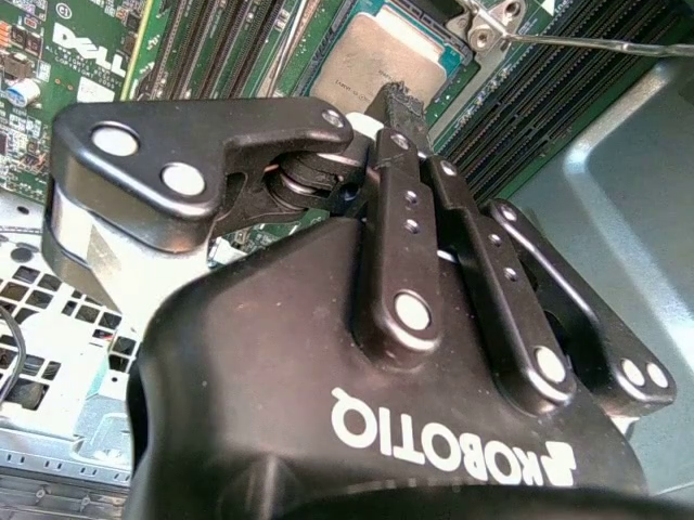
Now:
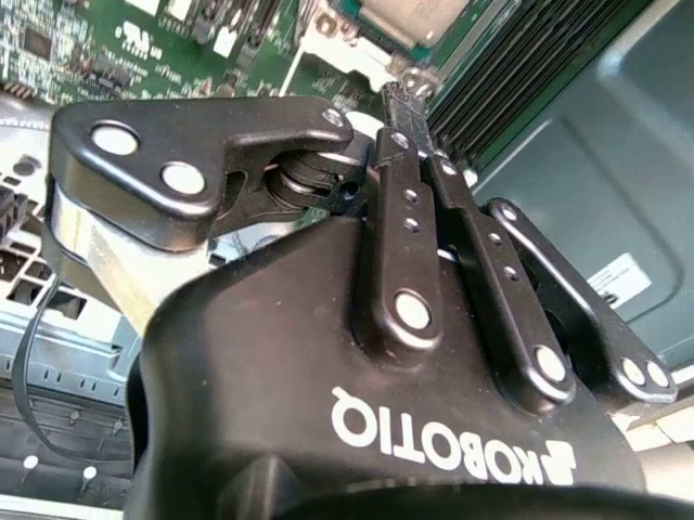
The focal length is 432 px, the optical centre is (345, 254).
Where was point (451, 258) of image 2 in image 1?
on the gripper
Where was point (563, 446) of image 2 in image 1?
on the gripper
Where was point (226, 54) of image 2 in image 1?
hidden
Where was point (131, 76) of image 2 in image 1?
hidden
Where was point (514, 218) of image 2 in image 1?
on the gripper
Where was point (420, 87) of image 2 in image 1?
hidden
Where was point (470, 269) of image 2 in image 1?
on the gripper
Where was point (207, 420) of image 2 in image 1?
on the gripper
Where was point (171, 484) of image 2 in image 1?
on the gripper
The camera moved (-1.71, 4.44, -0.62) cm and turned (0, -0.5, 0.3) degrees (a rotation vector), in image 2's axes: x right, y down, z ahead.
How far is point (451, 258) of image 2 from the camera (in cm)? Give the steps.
In image 1: it moves with the camera, so can't triangulate
Depth ≈ 11.0 cm
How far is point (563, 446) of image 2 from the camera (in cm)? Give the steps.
In image 1: it moves with the camera, so can't triangulate
Depth ≈ 8.1 cm
